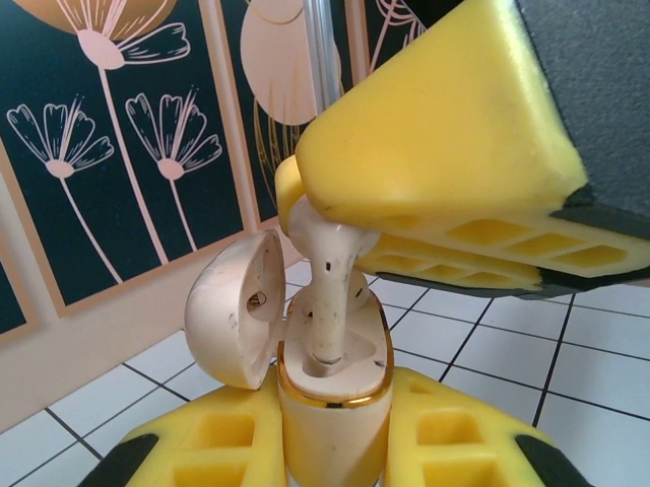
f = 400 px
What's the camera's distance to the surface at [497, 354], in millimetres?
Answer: ~481 millimetres
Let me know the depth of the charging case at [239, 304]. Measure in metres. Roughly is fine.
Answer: ~0.07 metres
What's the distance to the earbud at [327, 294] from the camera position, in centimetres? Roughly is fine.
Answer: ~7 centimetres
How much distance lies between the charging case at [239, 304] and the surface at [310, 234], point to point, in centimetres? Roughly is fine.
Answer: ~2 centimetres
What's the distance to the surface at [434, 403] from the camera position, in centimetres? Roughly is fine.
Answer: ~7 centimetres
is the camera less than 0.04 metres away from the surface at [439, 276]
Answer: No
